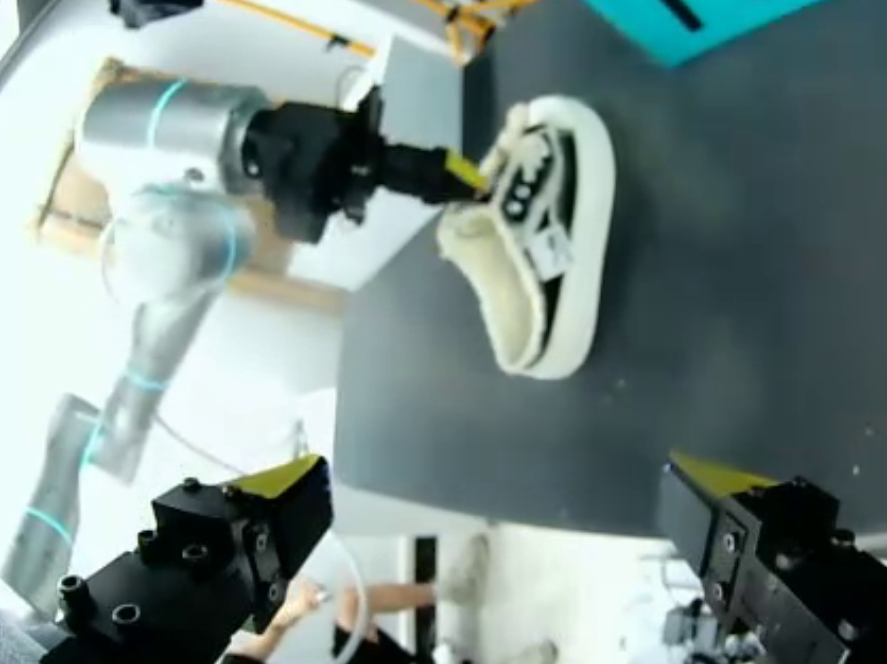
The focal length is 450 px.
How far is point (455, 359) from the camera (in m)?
0.501
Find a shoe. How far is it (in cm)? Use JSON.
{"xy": [527, 247], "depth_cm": 32.5}
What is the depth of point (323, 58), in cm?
188.1
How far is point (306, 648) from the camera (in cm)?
121.2
